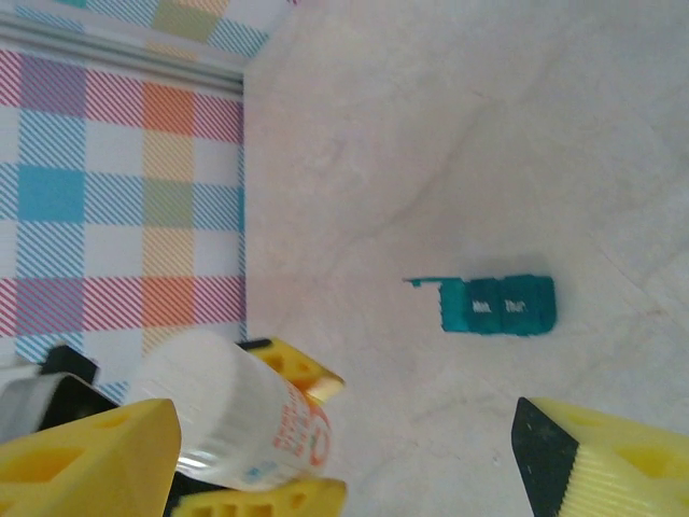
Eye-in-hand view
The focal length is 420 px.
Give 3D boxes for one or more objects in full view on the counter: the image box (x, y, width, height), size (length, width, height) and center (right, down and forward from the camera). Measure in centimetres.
1. teal pill organizer: [406, 275, 151, 62], [9.3, 4.1, 2.4], [10.7, 3.4, 31.0] cm

